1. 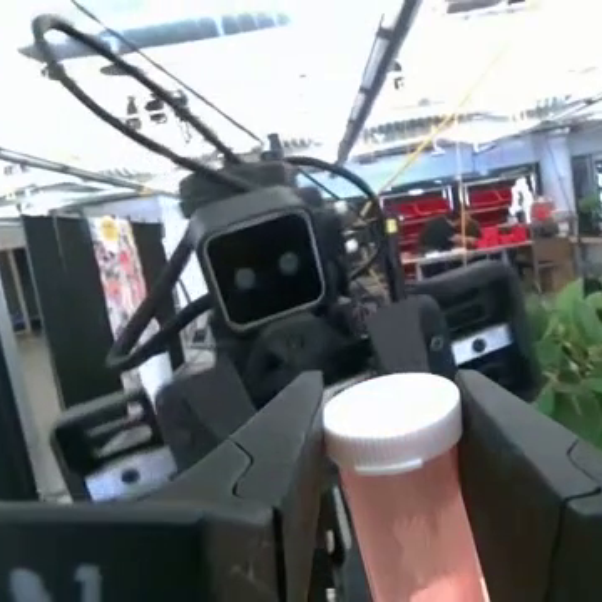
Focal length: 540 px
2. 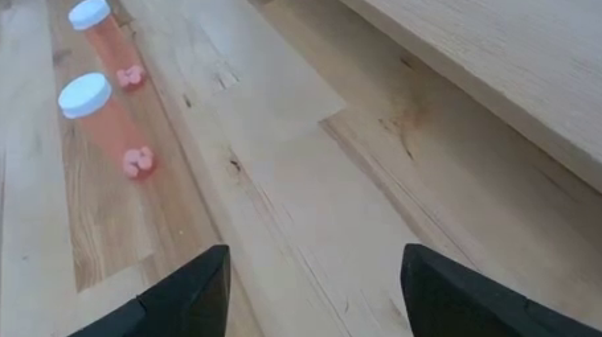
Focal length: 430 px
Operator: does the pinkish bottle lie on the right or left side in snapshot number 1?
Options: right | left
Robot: right
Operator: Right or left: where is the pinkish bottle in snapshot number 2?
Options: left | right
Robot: left
